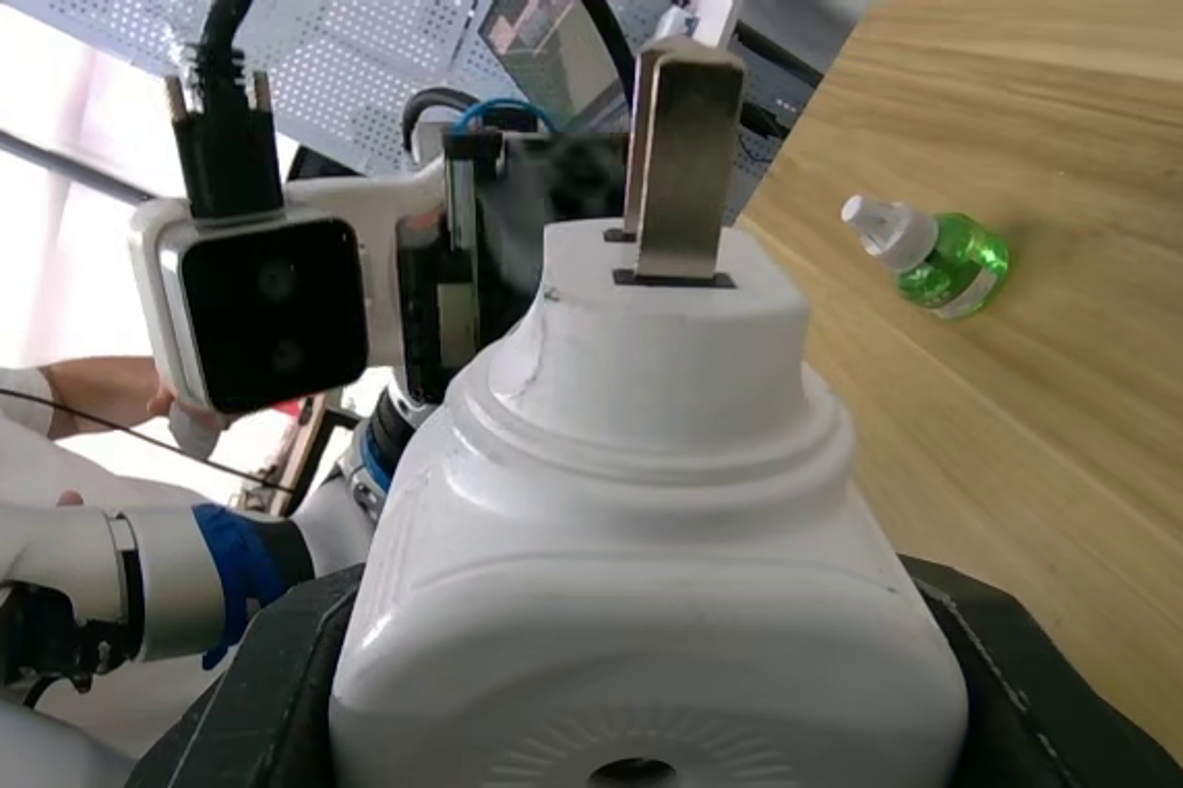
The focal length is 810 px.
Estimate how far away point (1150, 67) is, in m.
0.35
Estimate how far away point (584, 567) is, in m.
0.06
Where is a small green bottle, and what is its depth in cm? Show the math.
Position in the image: (946, 259)
Edge pixels: (843, 207), (998, 290)
Size in the image = sqrt((998 - 843)^2 + (290 - 207)^2) = 176 px
Physical size ≈ 8.3 cm
Distance = focal length * physical size / size in the image = 810 * 8.3 / 176 = 38.2 cm
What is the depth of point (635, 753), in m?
0.07
